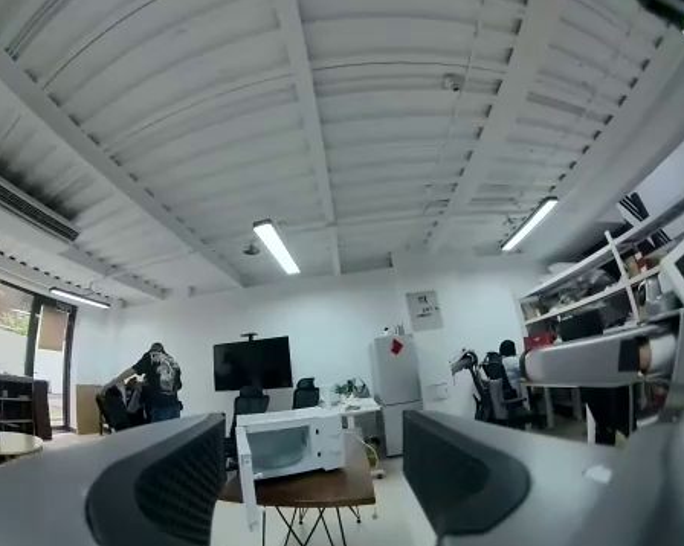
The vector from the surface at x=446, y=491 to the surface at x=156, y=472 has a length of eighty-three millimetres.
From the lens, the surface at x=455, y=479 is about forty-six millimetres away.
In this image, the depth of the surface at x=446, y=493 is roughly forty-eight millimetres.
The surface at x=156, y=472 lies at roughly thirty-five millimetres from the camera.
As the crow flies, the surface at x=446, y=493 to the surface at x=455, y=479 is seven millimetres.
